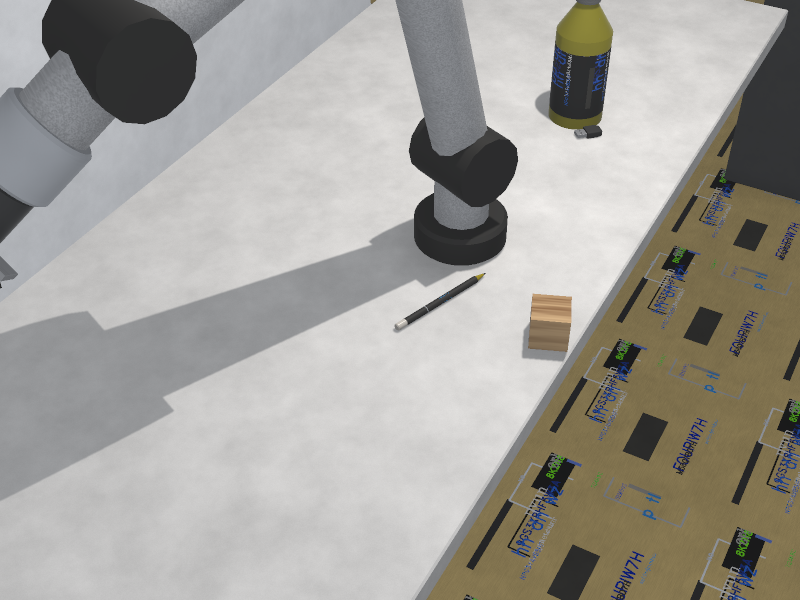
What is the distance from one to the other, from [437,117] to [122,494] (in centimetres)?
45.4

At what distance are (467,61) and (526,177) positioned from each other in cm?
29.5

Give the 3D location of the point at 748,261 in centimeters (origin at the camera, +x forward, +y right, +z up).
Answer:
(249.7, 78.5, 8.7)

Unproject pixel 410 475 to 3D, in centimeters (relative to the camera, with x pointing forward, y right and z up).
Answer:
(96.5, 0.9, -15.3)

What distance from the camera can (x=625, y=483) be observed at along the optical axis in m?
2.022

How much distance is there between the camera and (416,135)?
1135mm

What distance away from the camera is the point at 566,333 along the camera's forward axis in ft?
3.490

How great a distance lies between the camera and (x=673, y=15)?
160.1cm

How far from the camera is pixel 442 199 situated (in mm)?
1154

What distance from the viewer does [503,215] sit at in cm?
118.7

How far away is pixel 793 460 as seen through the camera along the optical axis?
2061 millimetres

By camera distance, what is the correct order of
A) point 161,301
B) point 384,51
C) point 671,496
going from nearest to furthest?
point 161,301 < point 384,51 < point 671,496

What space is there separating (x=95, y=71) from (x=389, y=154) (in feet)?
2.088

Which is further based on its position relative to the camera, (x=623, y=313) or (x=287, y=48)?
(x=623, y=313)

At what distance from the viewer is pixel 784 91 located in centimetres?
251.8

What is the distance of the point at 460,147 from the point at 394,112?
0.333 meters
